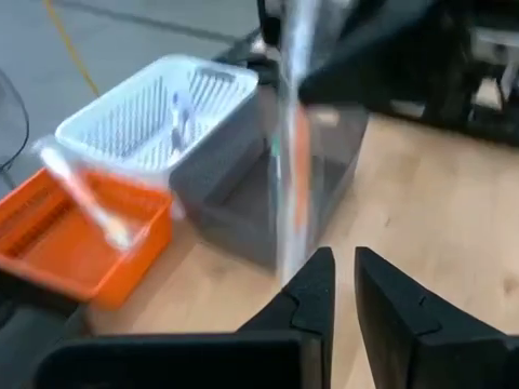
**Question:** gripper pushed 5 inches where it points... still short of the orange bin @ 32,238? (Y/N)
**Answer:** Y.

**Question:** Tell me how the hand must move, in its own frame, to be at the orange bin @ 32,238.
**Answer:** You'd move 291 millimeters to the left, 103 millimeters down and 219 millimeters forward.

